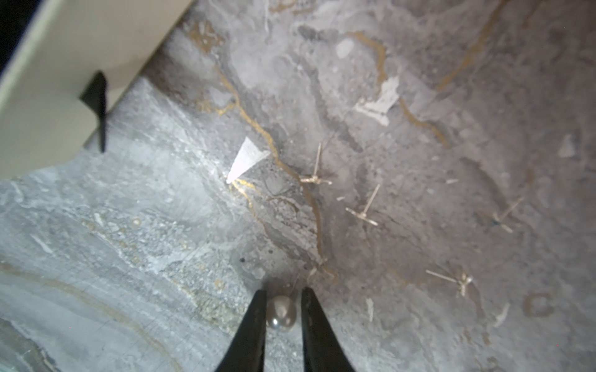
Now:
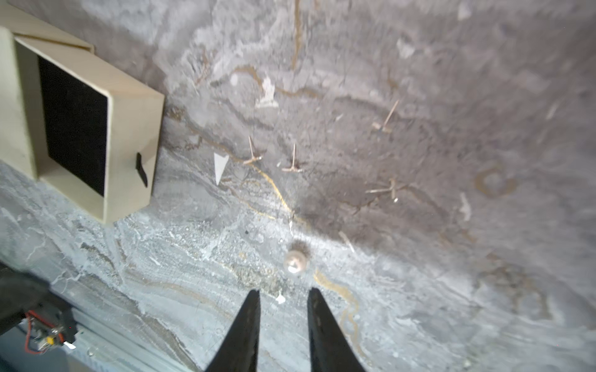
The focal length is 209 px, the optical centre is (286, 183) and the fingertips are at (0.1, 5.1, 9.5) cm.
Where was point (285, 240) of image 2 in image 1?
[293, 286]
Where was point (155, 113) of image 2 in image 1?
[166, 15]
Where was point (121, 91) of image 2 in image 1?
out of view
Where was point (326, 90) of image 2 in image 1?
[459, 142]
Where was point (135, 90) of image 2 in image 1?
out of view
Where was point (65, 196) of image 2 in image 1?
out of view
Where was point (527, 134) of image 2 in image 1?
[591, 277]
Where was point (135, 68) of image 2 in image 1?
out of view
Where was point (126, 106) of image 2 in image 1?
out of view
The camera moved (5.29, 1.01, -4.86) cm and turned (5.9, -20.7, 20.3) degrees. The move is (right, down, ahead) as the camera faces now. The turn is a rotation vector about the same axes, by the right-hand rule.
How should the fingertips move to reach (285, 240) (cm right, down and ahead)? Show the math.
Match in image 1: (293, 286)
Lens distortion: small
Corrected for the turn = (293, 286) rotated by (-5.9, 20.7, -20.3) degrees = (423, 303)
Disparity in x = 423 - 285 = 138 px
Pixels from centre = 423 - 286 = 137 px
Depth = (focal length * move right - pixels from centre * move ahead) / disparity = (209 * 5.29 - 137 * (-4.86)) / 138 = (1105.61 - (-665.82)) / 138 = 1771.43 / 138 = 12.8 cm
Right of the camera: about -0.1 cm
Down from the camera: about 3.3 cm
Offset = (right, down, depth) - fingertips = (-0.1, 3.3, 12.8) - (0.1, 5.1, 9.5) = (-0.2, -1.8, 3.3) cm
Between the fingers? no
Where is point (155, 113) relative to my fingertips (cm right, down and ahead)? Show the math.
Match in image 1: (166, 15)
Lens distortion: small
Corrected for the turn = (166, 15) rotated by (-5.9, 20.7, -20.3) degrees = (220, 98)
Disparity in x = 220 - 155 = 65 px
Pixels from centre = 220 - 286 = -66 px
Depth = (focal length * move right - pixels from centre * move ahead) / disparity = (209 * 5.29 - (-66) * (-4.86)) / 65 = (1105.61 - 320.76) / 65 = 784.85 / 65 = 12.1 cm
Right of the camera: about -7.6 cm
Down from the camera: about -3.8 cm
Offset = (right, down, depth) - fingertips = (-7.6, -3.8, 12.1) - (0.1, 5.1, 9.5) = (-7.7, -8.9, 2.6) cm
Between the fingers? no
